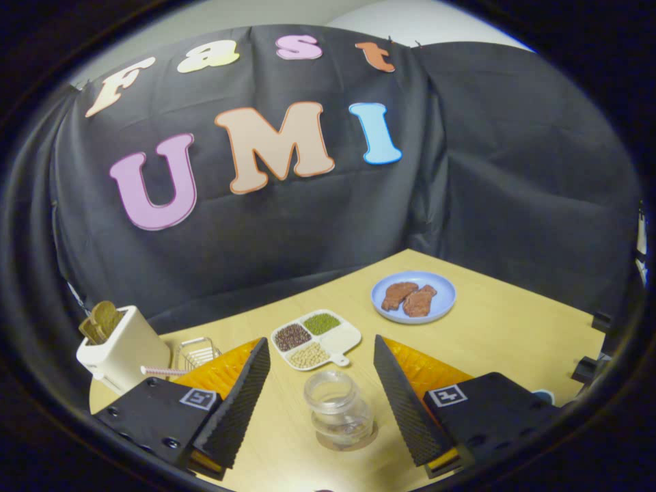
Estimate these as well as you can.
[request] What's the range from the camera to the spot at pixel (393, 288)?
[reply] Its depth is about 51.9 cm.
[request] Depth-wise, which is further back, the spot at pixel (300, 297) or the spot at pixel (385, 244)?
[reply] The farther one is the spot at pixel (385, 244).
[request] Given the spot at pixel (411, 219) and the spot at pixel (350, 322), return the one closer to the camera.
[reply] The spot at pixel (350, 322) is nearer.
